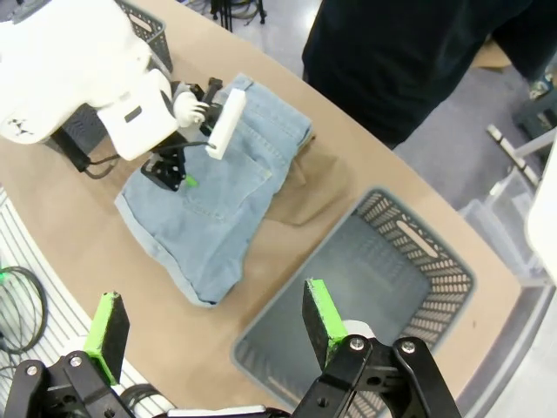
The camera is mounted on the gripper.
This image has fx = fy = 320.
<question>Let me know the depth of pixel [422, 167]. Report lengths in centimeters.</question>
<answer>135.4 centimetres</answer>
<question>How much distance separates the camera from pixel [79, 389] (centimeters)?</question>
<answer>6.8 centimetres</answer>
<question>Can you measure pixel [373, 196] to pixel [214, 352] (centimeters)?</question>
<answer>34.7 centimetres</answer>
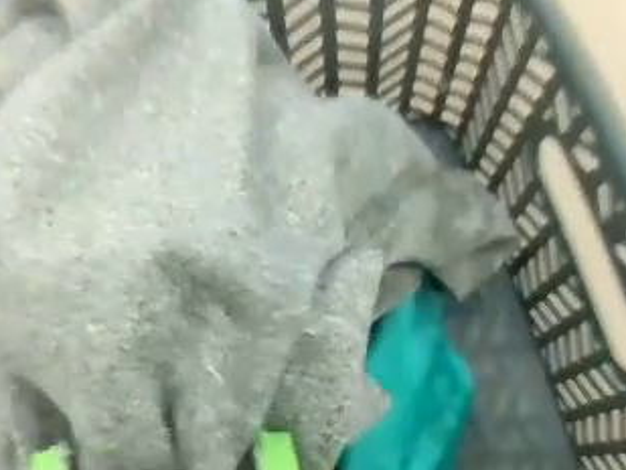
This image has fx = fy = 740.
<question>Let me know the depth of pixel [592, 398]. Report lengths in centimeters.</question>
<answer>28.2 centimetres</answer>
<question>How much distance separates the camera from pixel [511, 406] (centimeters)?</question>
<answer>32.0 centimetres</answer>
<question>Can you measure pixel [497, 282] to pixel [195, 456] (centimeters)?</question>
<answer>22.0 centimetres</answer>
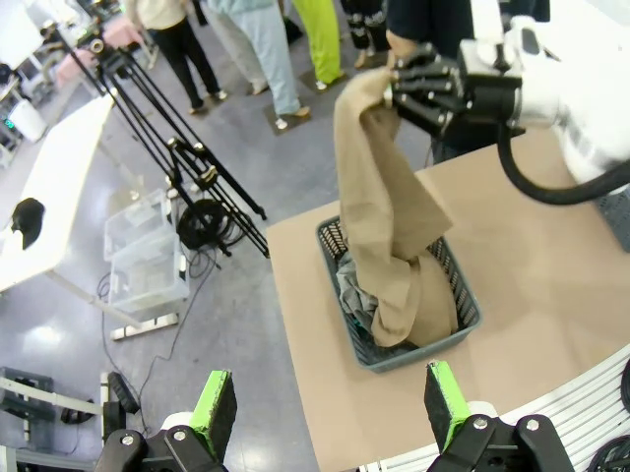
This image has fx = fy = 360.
<question>Let me know the depth of pixel [142, 235]. Report lengths in centimeters.</question>
<answer>194.5 centimetres</answer>
<question>How much distance separates the camera from pixel [65, 134] (centimeters)?</question>
<answer>149.5 centimetres</answer>
<question>Can you measure pixel [142, 235] to pixel [221, 137] (centimeters)?</question>
<answer>84.2 centimetres</answer>
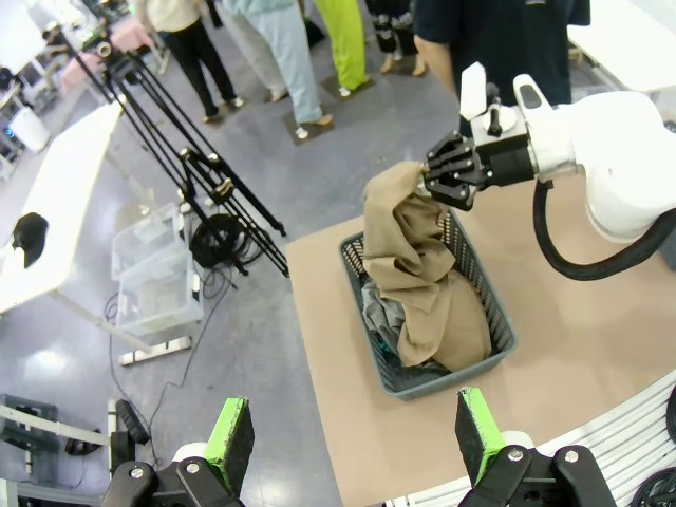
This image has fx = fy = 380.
<question>Let me know the depth of pixel [566, 113]. Report lengths in centimeters.</question>
<answer>32.9 centimetres</answer>
<question>How much distance separates the camera from pixel [200, 340] (centimeters)?</question>
<answer>176.4 centimetres</answer>
<question>Can you measure pixel [200, 340] to pixel [240, 100] (centimeters)?</question>
<answer>169.6 centimetres</answer>
